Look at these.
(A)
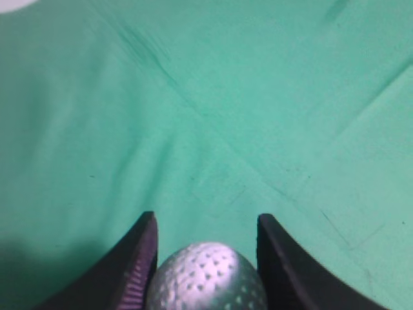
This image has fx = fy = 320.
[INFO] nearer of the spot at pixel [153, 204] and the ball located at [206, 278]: the ball located at [206, 278]
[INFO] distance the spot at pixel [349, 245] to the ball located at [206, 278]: 18 cm
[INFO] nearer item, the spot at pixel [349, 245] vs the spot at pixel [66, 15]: the spot at pixel [349, 245]
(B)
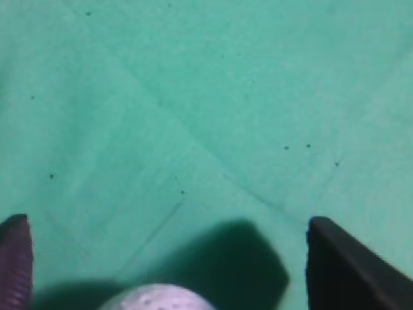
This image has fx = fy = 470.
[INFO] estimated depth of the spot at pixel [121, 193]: 15 cm
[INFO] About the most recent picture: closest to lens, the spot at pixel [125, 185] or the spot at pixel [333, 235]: the spot at pixel [333, 235]
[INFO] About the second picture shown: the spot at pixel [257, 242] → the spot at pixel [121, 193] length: 5 cm
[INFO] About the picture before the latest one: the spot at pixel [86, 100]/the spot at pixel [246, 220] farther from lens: the spot at pixel [86, 100]
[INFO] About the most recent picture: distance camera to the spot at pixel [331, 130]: 16 cm
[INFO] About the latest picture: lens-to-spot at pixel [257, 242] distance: 15 cm
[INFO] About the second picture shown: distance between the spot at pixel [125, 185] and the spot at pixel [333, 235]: 7 cm
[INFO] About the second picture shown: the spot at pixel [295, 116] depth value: 16 cm
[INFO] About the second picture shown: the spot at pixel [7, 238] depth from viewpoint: 10 cm
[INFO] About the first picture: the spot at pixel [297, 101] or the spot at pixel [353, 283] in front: the spot at pixel [353, 283]
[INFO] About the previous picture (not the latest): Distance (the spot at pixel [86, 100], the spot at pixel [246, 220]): 17 cm
